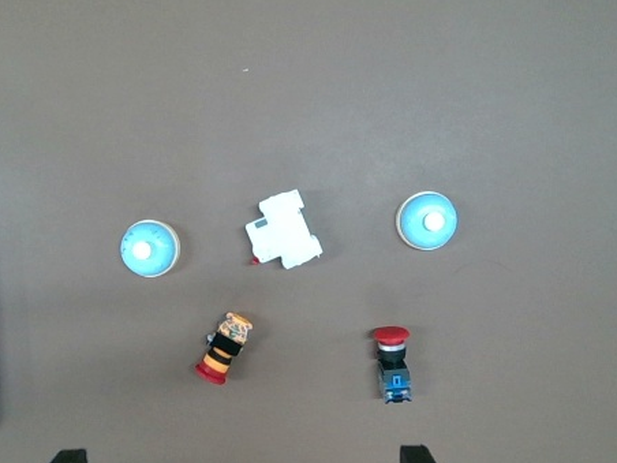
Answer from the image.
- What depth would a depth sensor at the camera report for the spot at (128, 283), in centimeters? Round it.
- Close to 59 cm.
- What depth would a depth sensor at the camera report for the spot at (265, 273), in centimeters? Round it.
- Close to 60 cm.
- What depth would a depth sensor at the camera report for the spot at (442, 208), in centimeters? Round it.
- Close to 57 cm.
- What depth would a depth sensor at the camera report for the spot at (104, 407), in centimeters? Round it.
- Close to 60 cm.
